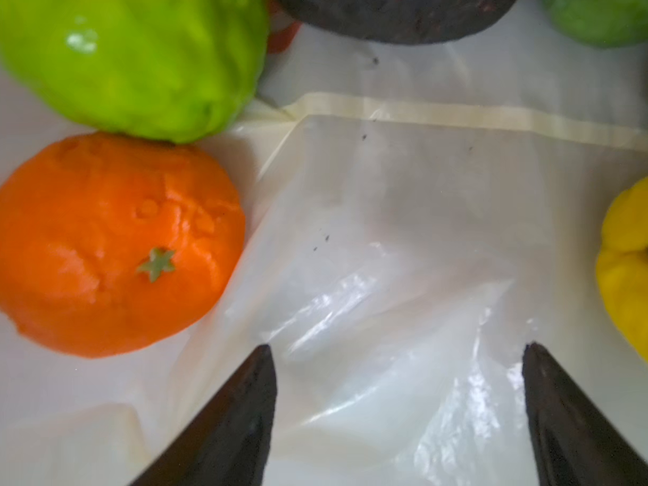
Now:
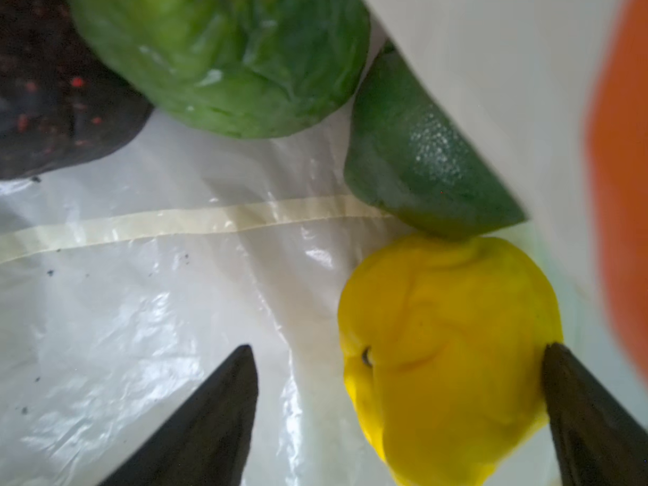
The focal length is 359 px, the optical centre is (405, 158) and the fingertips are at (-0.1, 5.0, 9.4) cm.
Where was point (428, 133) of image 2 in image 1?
out of view
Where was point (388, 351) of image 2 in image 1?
out of view
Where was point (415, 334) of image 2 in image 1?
out of view
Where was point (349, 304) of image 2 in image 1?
[632, 208]
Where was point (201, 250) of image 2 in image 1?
[486, 145]
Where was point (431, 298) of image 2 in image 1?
out of view
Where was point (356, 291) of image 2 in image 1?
out of view
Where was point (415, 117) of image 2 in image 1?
out of view
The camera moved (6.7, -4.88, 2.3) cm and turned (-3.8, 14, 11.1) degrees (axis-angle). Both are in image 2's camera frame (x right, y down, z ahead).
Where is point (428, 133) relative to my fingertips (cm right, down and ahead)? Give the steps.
In image 1: out of view, so can't triangulate
Depth by eye ≈ 8.7 cm
Right of the camera = (x - centre x) × depth / focal length = (428 - 405) × 8.7 / 359 = 0.6 cm
Down from the camera = (y - centre y) × depth / focal length = (133 - 158) × 8.7 / 359 = -0.6 cm
Offset = (right, down, depth) - fingertips = (0.6, -0.6, 8.7) - (-0.1, 5.0, 9.4) = (0.7, -5.6, -0.7) cm
Between the fingers? no
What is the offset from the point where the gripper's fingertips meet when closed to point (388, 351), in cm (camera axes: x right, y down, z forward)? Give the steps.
In image 1: out of view, so can't triangulate
Depth by eye ≈ 10.0 cm
Right of the camera ≈ -0.5 cm
Down from the camera ≈ 5.0 cm
Offset = (right, down, depth) - fingertips = (-0.5, 5.0, 10.0) - (-0.1, 5.0, 9.4) = (-0.4, 0.0, 0.6) cm
Between the fingers? yes
